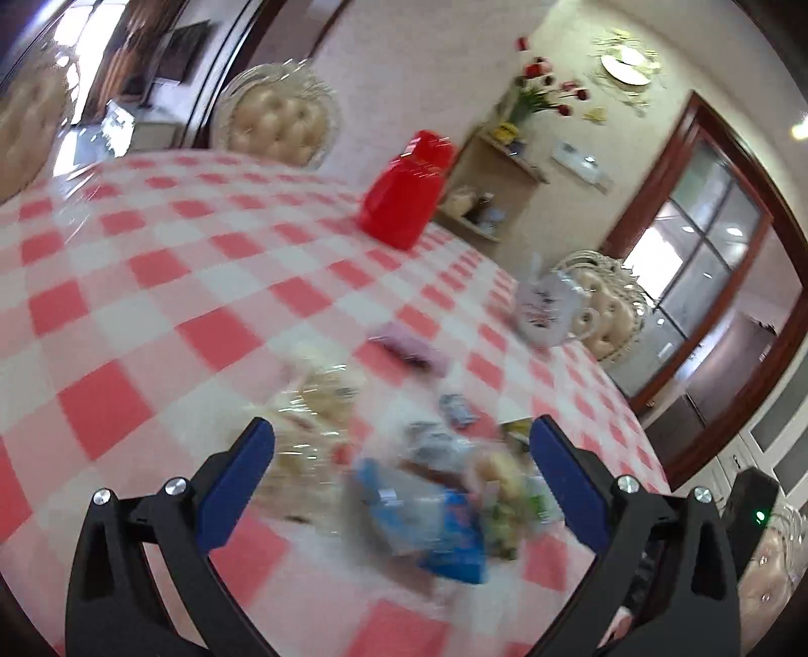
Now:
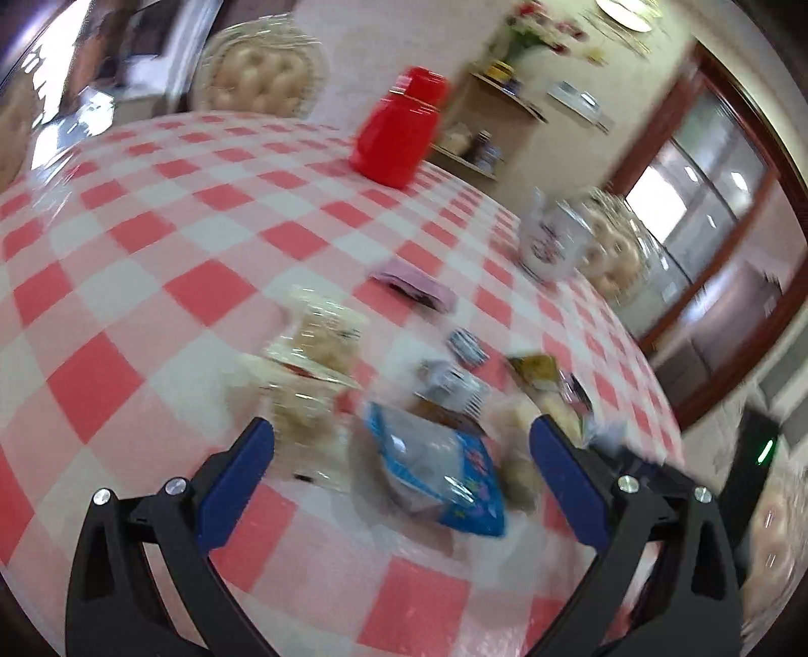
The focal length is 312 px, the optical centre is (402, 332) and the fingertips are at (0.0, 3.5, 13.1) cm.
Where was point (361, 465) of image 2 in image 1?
[352, 513]
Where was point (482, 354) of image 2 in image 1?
[471, 417]
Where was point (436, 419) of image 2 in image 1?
[424, 476]
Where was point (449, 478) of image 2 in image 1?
[433, 528]
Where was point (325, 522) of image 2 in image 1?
[316, 561]
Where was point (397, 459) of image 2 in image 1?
[385, 508]
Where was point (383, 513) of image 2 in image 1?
[370, 558]
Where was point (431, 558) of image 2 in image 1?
[413, 601]
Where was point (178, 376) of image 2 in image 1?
[186, 414]
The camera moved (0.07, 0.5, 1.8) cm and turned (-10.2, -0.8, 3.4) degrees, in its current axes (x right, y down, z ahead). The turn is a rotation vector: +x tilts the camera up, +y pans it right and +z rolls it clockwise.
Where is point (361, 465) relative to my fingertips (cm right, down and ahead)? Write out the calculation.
Match in image 1: (352, 513)
Lens distortion: too large to triangulate
Depth by eye ≈ 16.7 cm
Right of the camera ≈ -2.4 cm
Down from the camera ≈ 7.7 cm
From the fingertips = (right, down, depth) - fingertips = (-2.4, 7.7, 16.7) - (0.0, 3.5, 13.1) = (-2.4, 4.2, 3.6) cm
Is that point where the fingertips would close? no
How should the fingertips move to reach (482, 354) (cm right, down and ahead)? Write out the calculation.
Match in image 1: (471, 417)
Lens distortion: small
Without the rotation = (471, 417) rotated by (10.2, 0.8, -3.4) degrees = (477, 356)
Parallax in x = 477 - 482 = -5 px, too small to triangulate
Depth by eye ≈ 27.1 cm
Right of the camera = (x - centre x) * depth / focal length = (482 - 402) * 27.1 / 312 = 6.9 cm
Down from the camera = (y - centre y) * depth / focal length = (354 - 332) * 27.1 / 312 = 1.9 cm
From the fingertips = (right, down, depth) - fingertips = (6.9, 1.9, 27.1) - (0.0, 3.5, 13.1) = (6.9, -1.6, 14.0) cm
Is that point where the fingertips would close? no
